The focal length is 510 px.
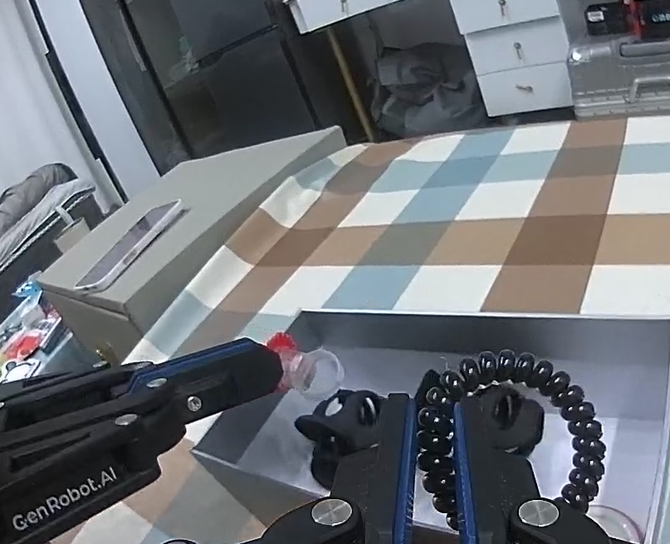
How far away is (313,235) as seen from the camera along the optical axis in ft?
1.661

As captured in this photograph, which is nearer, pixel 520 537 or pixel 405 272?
pixel 520 537

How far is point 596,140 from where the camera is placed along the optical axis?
43.6cm

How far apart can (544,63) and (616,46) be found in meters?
0.364

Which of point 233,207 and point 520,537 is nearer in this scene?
point 520,537

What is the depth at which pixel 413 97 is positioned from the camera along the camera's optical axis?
190.3 cm

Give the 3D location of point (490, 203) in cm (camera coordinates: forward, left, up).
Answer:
(41.8, -13.1, 5.9)

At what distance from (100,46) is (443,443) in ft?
10.027

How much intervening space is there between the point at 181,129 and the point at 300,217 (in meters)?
2.281

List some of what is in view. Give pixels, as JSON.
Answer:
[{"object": "black spiral bracelet", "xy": [581, 432]}, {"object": "grey open box", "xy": [666, 368]}]

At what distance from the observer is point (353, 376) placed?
0.902 feet

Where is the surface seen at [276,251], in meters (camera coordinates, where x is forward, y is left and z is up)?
(0.513, 0.060, 0.021)

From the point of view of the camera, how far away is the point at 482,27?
144.6 cm

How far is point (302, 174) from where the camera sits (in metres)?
0.592

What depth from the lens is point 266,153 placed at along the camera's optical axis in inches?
26.93

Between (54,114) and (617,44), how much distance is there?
3224 mm

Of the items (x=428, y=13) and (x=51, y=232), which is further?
(x=428, y=13)

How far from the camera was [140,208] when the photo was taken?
758 millimetres
